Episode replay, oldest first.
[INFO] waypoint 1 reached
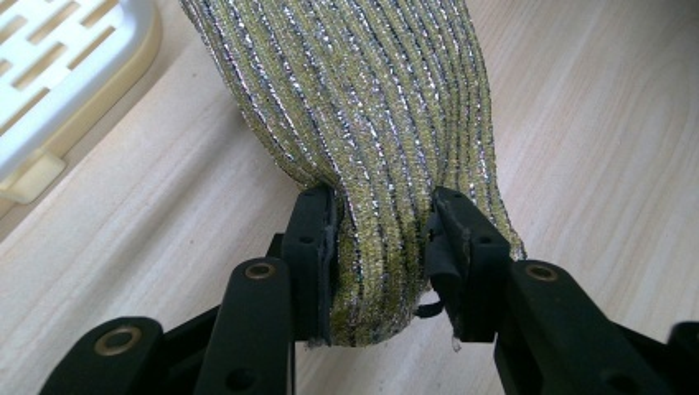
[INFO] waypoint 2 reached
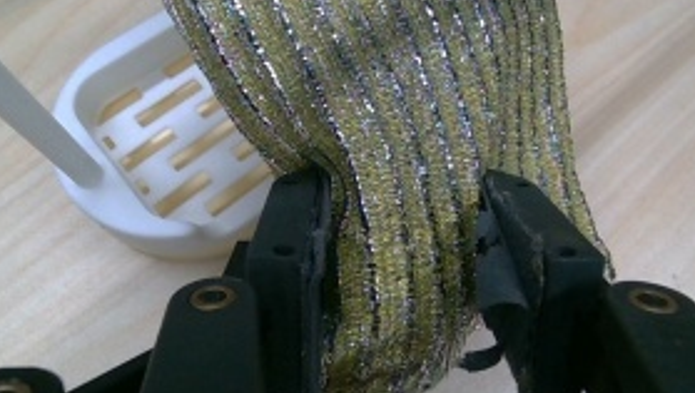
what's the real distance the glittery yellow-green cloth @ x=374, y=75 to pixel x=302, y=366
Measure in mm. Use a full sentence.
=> Measured point to point, the glittery yellow-green cloth @ x=374, y=75 and pixel x=302, y=366 are 46 mm apart.
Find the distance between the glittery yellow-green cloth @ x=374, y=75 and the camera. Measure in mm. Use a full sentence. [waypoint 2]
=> The estimated depth of the glittery yellow-green cloth @ x=374, y=75 from the camera is 87 mm.
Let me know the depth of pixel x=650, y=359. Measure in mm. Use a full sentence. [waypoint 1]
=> The distance between the camera and pixel x=650, y=359 comes out to 61 mm.
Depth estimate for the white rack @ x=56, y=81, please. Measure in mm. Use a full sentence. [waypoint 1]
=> The distance between the lens and the white rack @ x=56, y=81 is 125 mm.
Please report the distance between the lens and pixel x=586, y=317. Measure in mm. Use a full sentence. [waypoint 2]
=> From where the picture was taken, pixel x=586, y=317 is about 73 mm away.
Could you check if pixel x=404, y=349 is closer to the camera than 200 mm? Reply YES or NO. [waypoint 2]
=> YES
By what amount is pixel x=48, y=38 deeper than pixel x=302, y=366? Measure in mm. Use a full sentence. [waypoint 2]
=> The camera's distance to pixel x=48, y=38 is greater than its distance to pixel x=302, y=366 by 105 mm.
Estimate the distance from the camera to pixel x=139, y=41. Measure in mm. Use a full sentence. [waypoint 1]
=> Measured from the camera, pixel x=139, y=41 is 131 mm away.
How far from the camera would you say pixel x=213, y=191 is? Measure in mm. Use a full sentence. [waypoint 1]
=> The estimated depth of pixel x=213, y=191 from the camera is 134 mm.
